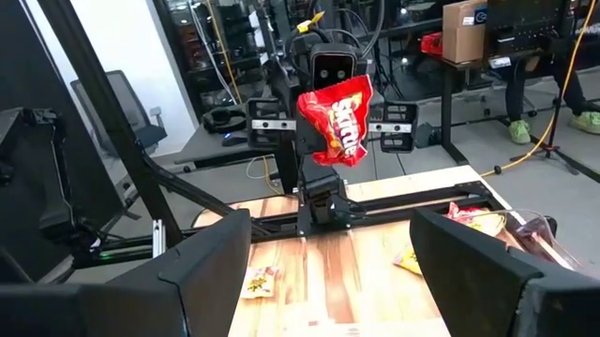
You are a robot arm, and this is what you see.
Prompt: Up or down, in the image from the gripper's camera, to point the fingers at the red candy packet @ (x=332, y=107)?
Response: up

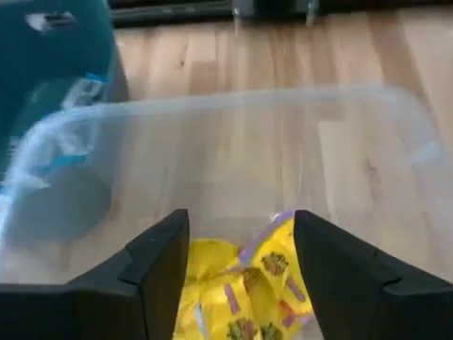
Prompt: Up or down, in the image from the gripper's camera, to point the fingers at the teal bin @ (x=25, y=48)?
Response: up

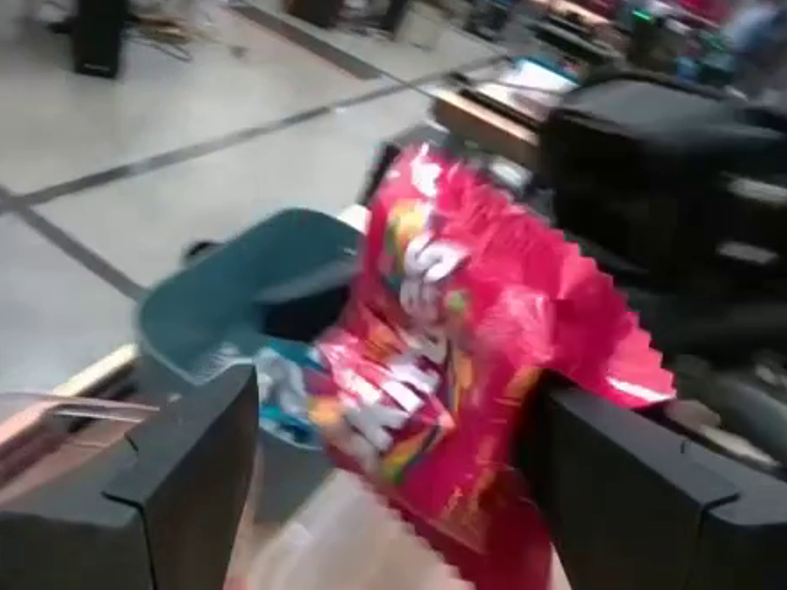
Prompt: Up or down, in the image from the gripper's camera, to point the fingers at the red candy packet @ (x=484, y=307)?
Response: up

